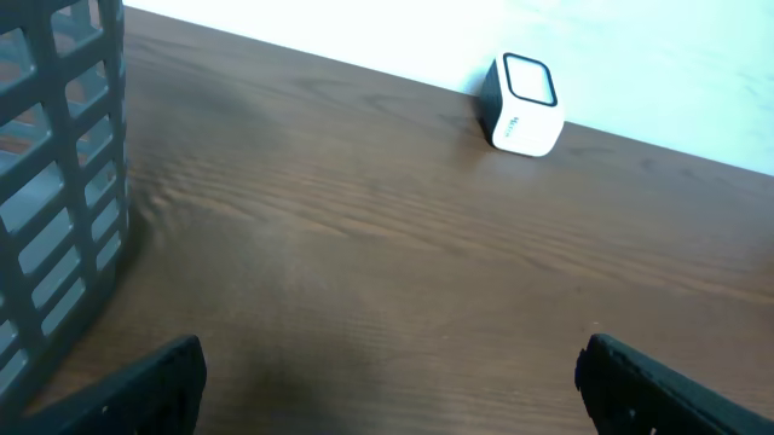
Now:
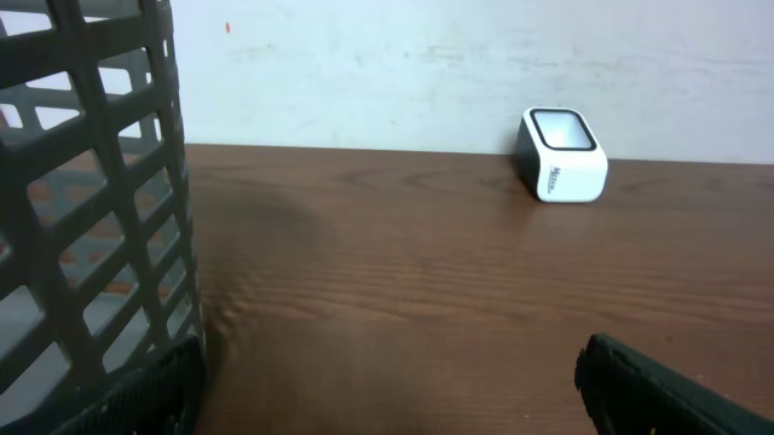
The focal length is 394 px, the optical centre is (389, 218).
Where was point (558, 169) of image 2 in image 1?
[516, 119]
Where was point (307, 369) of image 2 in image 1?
[238, 267]
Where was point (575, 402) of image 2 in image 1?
[489, 331]
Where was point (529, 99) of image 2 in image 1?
[502, 42]
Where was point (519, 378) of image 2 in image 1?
[444, 304]
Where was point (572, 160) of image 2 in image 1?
[532, 112]
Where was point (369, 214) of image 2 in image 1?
[322, 126]
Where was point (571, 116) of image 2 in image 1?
[540, 68]
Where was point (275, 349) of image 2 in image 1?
[205, 244]
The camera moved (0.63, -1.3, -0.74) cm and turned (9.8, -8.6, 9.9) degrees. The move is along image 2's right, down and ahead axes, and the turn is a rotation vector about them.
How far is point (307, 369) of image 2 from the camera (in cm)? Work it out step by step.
In image 1: (238, 267)
Lens distortion: small
Corrected for the turn = (238, 267) rotated by (-9.8, 8.6, -9.9) degrees = (314, 354)
Disparity in y = 354 − 369 = -15 px
Pixels from centre = 354 − 218 = 136 px
Depth = (focal length × move down − pixels from centre × move ahead) ÷ disparity = (394 × (-1.3) − 136 × (-0.74)) ÷ (-15) = (-512.2 − (-100.64)) ÷ (-15) = -411.56 ÷ (-15) = 27.4 cm
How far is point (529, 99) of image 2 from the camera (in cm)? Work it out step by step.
In image 1: (502, 42)
Lens distortion: small
Corrected for the turn = (502, 42) rotated by (-9.8, 8.6, -9.9) degrees = (533, 90)
Disparity in y = 90 − 99 = -9 px, too small to triangulate
Depth by eye ≈ 57.7 cm
